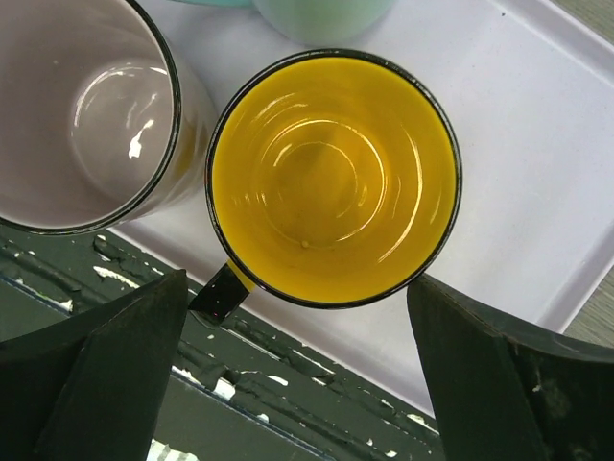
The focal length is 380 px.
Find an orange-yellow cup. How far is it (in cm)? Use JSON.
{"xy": [331, 178], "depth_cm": 16.7}
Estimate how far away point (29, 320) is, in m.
0.222
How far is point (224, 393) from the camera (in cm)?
23.1
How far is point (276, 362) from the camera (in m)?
0.229
